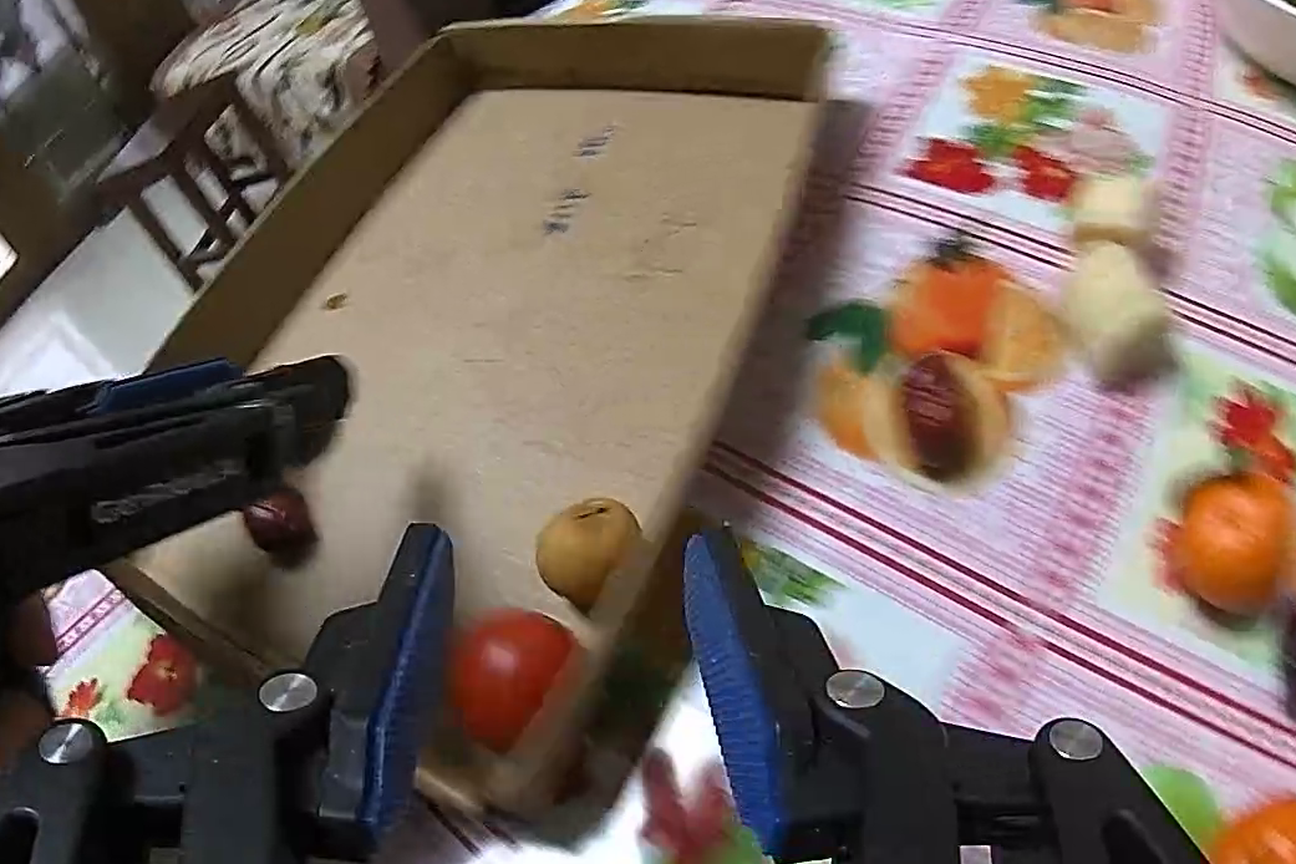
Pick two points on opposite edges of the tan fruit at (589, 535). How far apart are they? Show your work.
Real size ≈ 2.8 cm
Edge pixels: (551, 590), (616, 499)
Size in the image = sqrt((616 - 551)^2 + (590 - 499)^2) = 112 px
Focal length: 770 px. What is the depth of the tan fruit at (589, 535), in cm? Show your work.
Depth = focal length * real size / size in the image = 770 * 2.8 / 112 = 19.2 cm
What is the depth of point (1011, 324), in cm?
21.1
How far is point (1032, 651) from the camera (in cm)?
15.0
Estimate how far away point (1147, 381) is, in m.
0.180
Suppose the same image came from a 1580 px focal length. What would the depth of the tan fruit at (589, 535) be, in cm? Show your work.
Depth = focal length * real size / size in the image = 1580 * 2.8 / 112 = 39.5 cm
